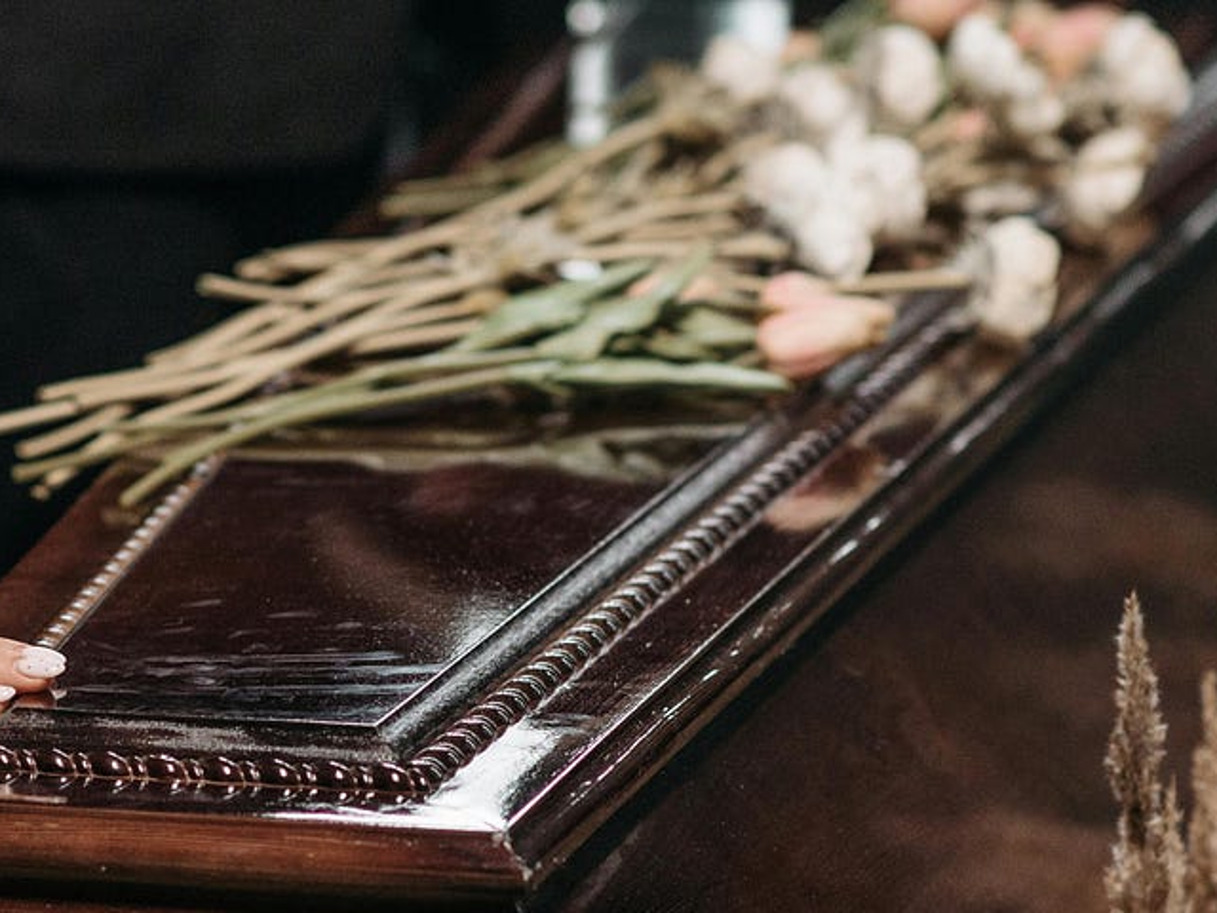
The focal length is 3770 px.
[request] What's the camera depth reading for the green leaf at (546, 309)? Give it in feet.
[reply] Roughly 6.0 feet.
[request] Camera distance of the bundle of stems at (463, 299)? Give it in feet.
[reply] Looks like 6.4 feet.
